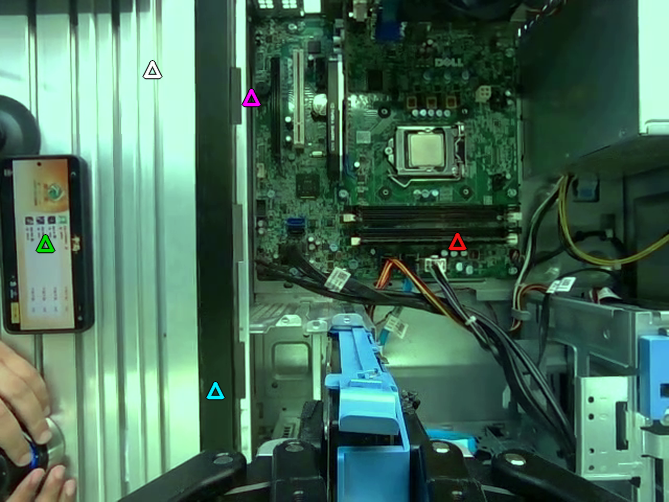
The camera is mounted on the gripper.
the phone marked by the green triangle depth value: 15in
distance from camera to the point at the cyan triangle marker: 9in
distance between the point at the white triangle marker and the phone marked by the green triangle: 8in
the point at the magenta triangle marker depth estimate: 15in
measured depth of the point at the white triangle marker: 16in
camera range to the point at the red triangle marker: 15in
